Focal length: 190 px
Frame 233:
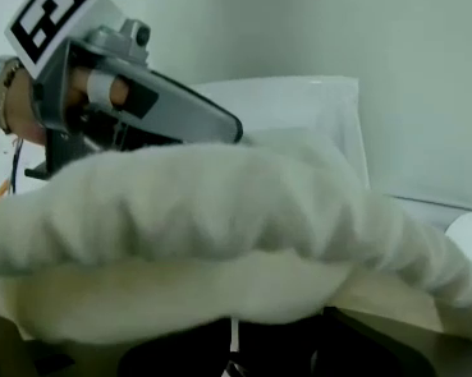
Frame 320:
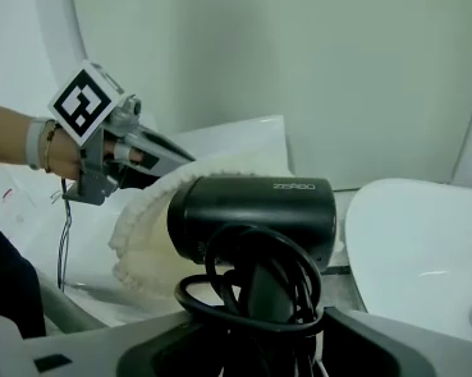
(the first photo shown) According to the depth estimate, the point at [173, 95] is four inches from the camera.
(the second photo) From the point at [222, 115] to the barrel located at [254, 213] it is twenty-six inches.
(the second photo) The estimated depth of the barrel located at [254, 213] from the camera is five inches.
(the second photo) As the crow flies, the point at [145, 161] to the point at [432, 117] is thirty-six inches.
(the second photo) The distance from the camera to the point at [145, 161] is nine inches.
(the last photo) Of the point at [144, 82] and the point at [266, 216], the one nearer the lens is the point at [266, 216].
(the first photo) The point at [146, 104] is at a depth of four inches.
